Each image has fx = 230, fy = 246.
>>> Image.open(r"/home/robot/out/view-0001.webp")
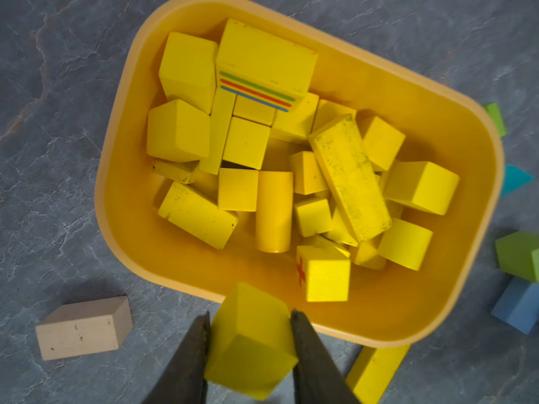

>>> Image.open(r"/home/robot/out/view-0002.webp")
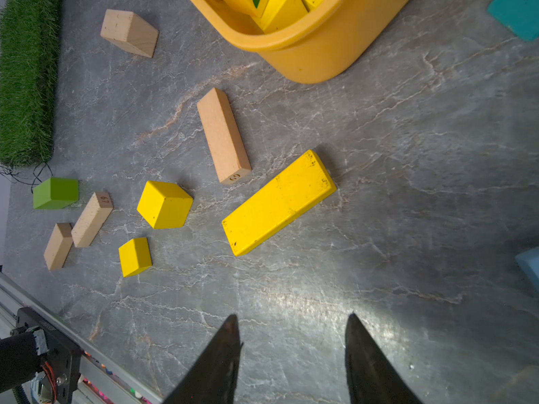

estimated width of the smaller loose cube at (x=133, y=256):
3.3 centimeters
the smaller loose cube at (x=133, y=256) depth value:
23.5 centimeters
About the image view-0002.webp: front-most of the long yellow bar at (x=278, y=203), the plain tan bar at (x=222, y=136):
The long yellow bar
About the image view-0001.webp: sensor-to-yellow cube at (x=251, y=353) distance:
7.3 centimeters
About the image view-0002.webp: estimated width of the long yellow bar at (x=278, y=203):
3.1 centimeters
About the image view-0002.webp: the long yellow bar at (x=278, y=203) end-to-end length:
9.0 centimeters
